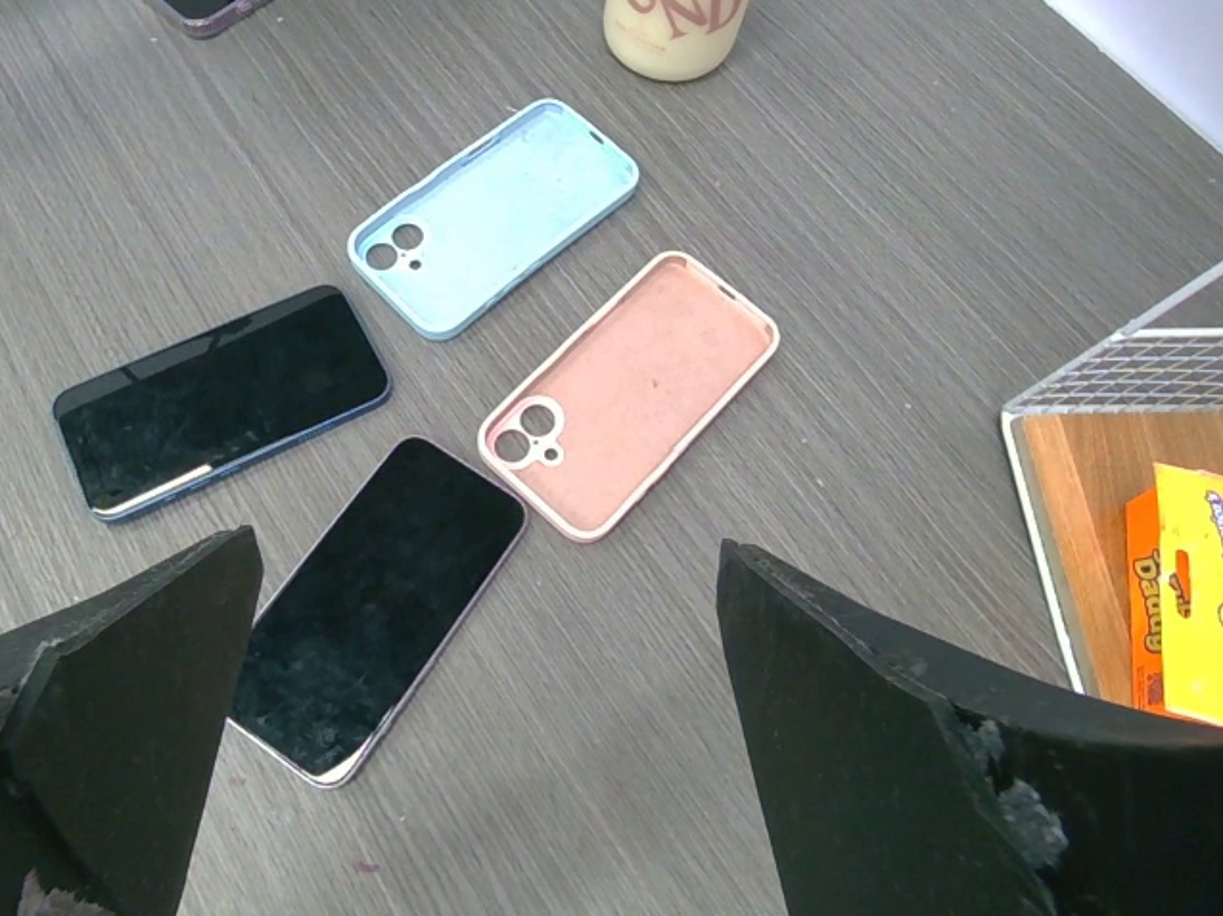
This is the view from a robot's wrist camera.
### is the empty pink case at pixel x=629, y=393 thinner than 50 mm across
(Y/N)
N

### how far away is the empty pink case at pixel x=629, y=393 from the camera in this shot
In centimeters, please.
39.8 cm or so.

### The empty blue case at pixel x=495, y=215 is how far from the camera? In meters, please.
Maybe 0.433 m.

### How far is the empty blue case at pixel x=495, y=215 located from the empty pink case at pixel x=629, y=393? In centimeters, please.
About 12.1 cm, straight-line.

